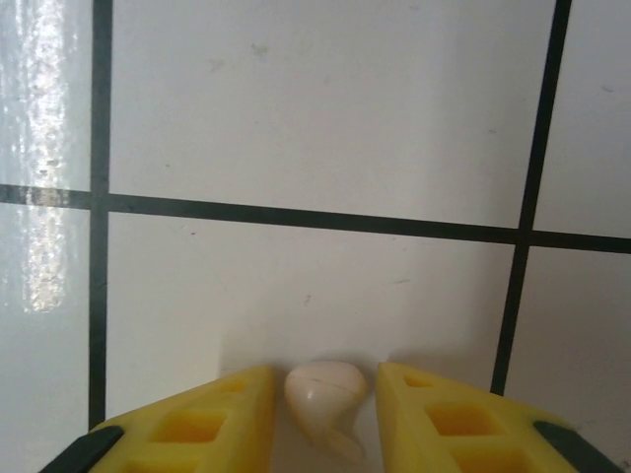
(1) What depth does the camera see the pale beige earbud seen at (x=325, y=392) at (m)? Just the number.
Solution: 0.086
(2) Tell me if the white tile seen at (x=325, y=108) is beyond 0.047 m from the camera.
Solution: Yes
(3) What's the depth to the spot at (x=468, y=183) (m)? Just the number.
Solution: 0.093
(4) Please give distance of the pale beige earbud seen at (x=325, y=392) from the white tile seen at (x=325, y=108). [m] Just the number.
Solution: 0.063
